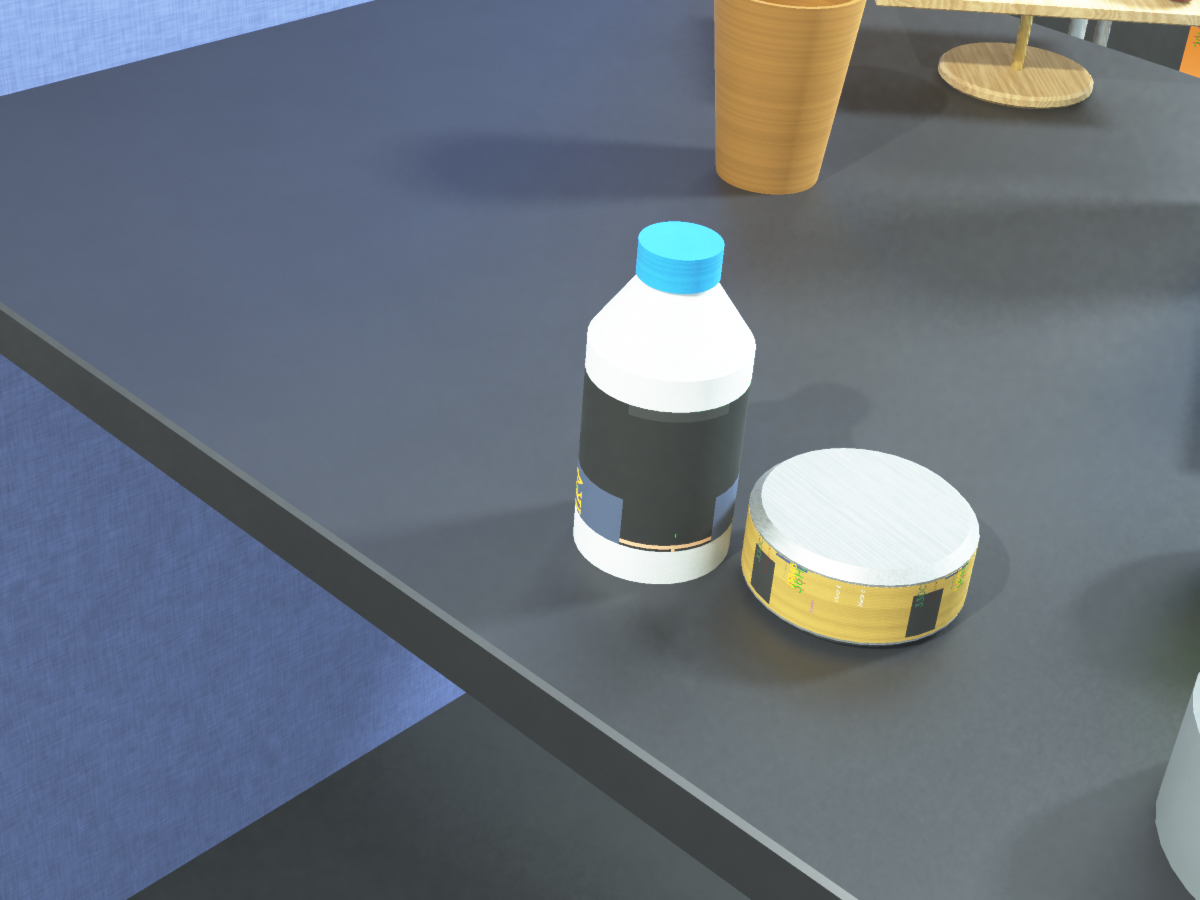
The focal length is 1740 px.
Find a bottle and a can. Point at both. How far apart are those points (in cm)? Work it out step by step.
Bottle: pixel (663, 414), depth ≈ 60.9 cm
Can: pixel (859, 546), depth ≈ 61.9 cm
Difference in the image plane ≈ 8.4 cm
Depth difference = 61.9 − 60.9 = 1.0 cm
Straight-line distance = √(difference in the image plane² + depth difference²) = √(8.4² + 1.0²) = 8.5 cm
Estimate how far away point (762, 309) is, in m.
0.836
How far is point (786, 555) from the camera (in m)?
0.618
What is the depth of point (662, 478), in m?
0.624
